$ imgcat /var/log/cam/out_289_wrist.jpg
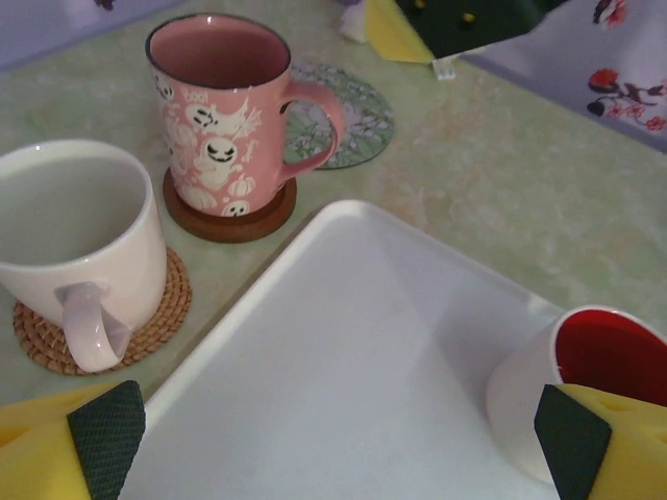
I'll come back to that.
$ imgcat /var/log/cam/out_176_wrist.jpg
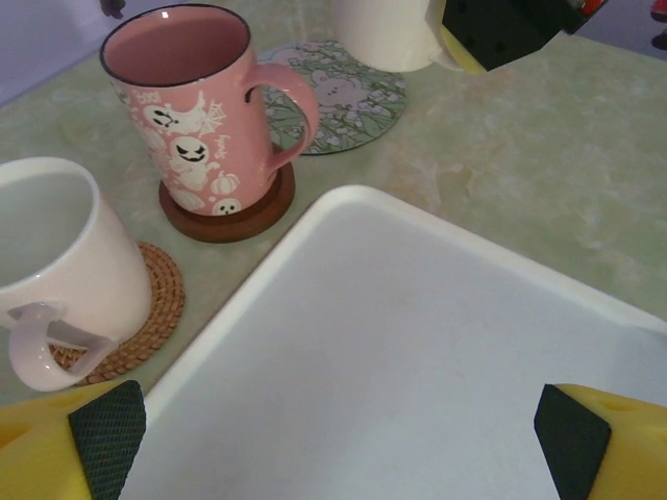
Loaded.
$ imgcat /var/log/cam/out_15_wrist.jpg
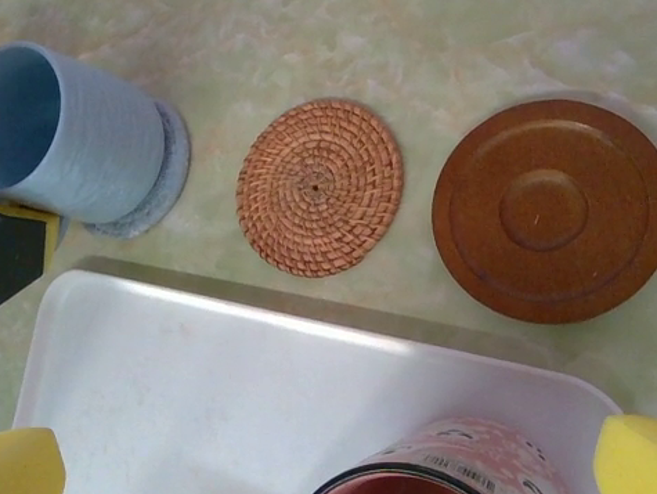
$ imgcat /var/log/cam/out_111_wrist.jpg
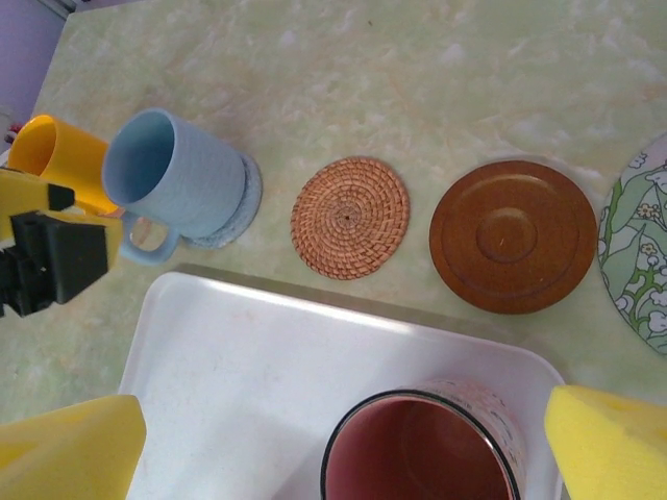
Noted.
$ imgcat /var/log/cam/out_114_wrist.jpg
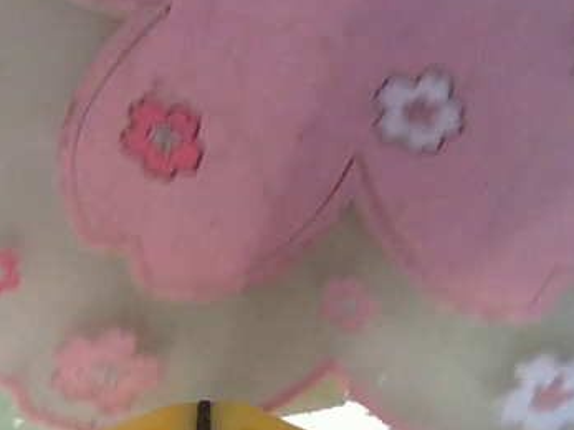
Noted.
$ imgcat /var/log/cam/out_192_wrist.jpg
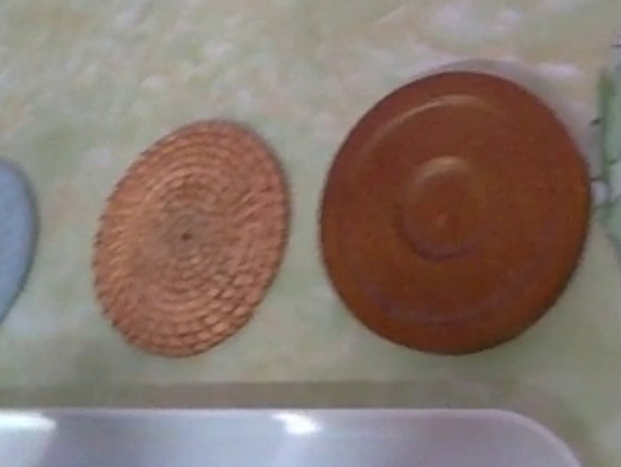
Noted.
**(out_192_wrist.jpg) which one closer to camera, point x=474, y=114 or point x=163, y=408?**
point x=474, y=114

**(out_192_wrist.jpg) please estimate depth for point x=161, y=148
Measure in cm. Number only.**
41.0

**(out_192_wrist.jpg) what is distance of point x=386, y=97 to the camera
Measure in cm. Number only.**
34.1

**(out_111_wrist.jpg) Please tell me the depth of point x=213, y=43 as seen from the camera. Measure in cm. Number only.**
47.9

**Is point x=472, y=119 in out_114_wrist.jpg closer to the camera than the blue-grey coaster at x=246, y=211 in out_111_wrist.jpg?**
yes

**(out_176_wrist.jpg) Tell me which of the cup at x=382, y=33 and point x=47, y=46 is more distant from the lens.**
point x=47, y=46

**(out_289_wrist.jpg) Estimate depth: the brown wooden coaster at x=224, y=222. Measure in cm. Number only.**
31.7

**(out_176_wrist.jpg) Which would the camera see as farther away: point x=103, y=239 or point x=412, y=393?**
point x=412, y=393

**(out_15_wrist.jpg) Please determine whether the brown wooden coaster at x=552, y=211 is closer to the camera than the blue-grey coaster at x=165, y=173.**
yes

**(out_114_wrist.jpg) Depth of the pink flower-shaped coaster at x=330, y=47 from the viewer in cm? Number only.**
7.9

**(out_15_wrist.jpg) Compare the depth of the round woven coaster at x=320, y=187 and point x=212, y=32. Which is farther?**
point x=212, y=32

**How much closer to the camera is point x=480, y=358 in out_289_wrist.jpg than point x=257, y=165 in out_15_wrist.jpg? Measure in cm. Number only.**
4.8

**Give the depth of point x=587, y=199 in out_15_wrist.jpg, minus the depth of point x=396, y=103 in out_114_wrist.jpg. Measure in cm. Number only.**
17.3

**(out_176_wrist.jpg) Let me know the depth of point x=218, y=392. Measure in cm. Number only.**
24.7

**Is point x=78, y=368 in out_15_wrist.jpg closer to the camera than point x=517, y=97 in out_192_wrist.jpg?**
no

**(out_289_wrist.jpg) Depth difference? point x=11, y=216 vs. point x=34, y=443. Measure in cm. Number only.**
13.9

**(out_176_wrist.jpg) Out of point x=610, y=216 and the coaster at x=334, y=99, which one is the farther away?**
coaster at x=334, y=99

